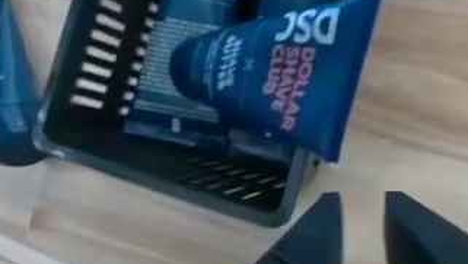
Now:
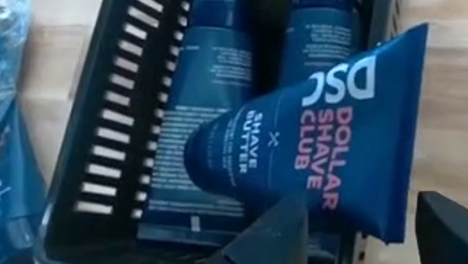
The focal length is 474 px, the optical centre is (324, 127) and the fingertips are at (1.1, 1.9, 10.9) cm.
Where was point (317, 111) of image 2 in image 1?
[286, 47]
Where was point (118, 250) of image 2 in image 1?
[108, 139]
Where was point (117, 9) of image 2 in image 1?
out of view
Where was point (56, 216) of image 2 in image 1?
[53, 107]
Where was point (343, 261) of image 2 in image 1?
[297, 166]
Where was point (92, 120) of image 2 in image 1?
[87, 23]
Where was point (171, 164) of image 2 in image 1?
[157, 69]
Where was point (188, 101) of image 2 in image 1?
[177, 14]
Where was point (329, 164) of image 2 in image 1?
[291, 93]
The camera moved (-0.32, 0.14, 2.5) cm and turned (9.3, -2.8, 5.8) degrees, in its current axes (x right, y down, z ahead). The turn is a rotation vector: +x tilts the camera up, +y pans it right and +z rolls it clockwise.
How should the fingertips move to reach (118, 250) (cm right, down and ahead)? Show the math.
In image 1: (108, 139)
Lens distortion: small
Corrected for the turn = (108, 139) rotated by (-9.3, 2.8, -5.8) degrees = (137, 237)
Parallax in x = 137 - 118 = 19 px
Pixels from centre = 137 - 324 = -187 px
Depth = (focal length * move right - pixels from centre * move ahead) / parallax = (474 * (-0.32) - (-187) * 2.5) / 19 = (-151.68 - (-467.5)) / 19 = 315.82 / 19 = 16.6 cm
Right of the camera = (x - centre x) * depth / focal length = (118 - 324) * 16.6 / 474 = -7.2 cm
Down from the camera = (y - centre y) * depth / focal length = (250 - 127) * 16.6 / 474 = 4.3 cm
From the fingertips = (right, down, depth) - fingertips = (-7.2, 4.3, 16.6) - (1.1, 1.9, 10.9) = (-8.3, 2.4, 5.7) cm
Between the fingers? no
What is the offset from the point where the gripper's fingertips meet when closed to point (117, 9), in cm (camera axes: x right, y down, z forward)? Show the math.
In image 1: out of view, so can't triangulate
Depth ≈ 17.9 cm
Right of the camera = (x - centre x) * depth / focal length = (117 - 324) * 17.9 / 474 = -7.8 cm
Down from the camera = (y - centre y) * depth / focal length = (9 - 127) * 17.9 / 474 = -4.5 cm
From the fingertips = (right, down, depth) - fingertips = (-7.8, -4.5, 17.9) - (1.1, 1.9, 10.9) = (-8.9, -6.4, 7.0) cm
Between the fingers? no
